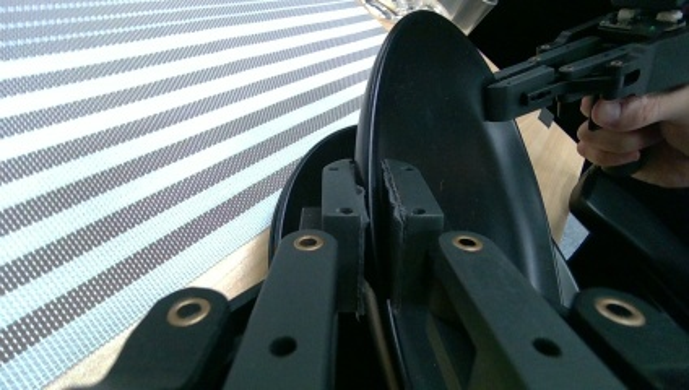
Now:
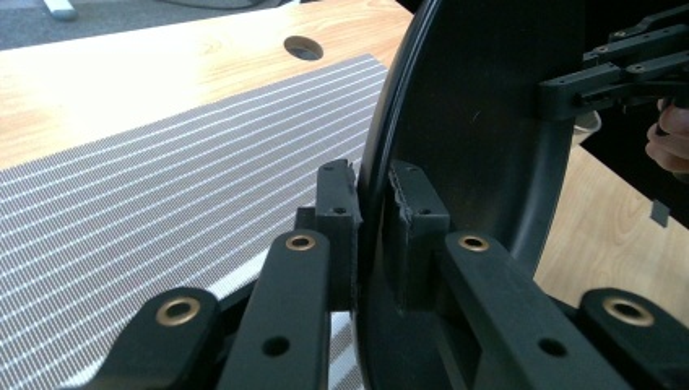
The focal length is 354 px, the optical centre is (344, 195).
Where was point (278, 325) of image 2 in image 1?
on the gripper
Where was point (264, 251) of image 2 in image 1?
[113, 46]
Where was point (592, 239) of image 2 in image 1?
hidden
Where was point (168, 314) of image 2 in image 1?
on the gripper
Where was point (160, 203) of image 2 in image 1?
out of view
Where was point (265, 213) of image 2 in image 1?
[121, 15]
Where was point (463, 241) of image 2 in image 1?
on the gripper
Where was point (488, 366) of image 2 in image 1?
on the gripper
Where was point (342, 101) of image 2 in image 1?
out of view
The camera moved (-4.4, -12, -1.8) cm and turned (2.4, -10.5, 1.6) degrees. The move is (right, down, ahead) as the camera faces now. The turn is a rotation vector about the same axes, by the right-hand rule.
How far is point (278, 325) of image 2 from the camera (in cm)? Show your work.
In image 1: it moves with the camera, so can't triangulate
Depth ≈ 5.4 cm
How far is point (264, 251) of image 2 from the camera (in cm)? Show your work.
In image 1: (113, 46)
Lens distortion: small
Without the rotation = (113, 46) rotated by (-2.4, 10.5, -1.6) degrees = (196, 81)
Shift in y = 81 − 251 = -170 px
Pixels from centre = 81 − 195 = -114 px
Depth = (focal length × move down − pixels from centre × move ahead) / shift = (354 × (-12) − (-114) × (-1.8)) / (-170) = (-4248 − 205.2) / (-170) = -4453.2 / (-170) = 26.2 cm
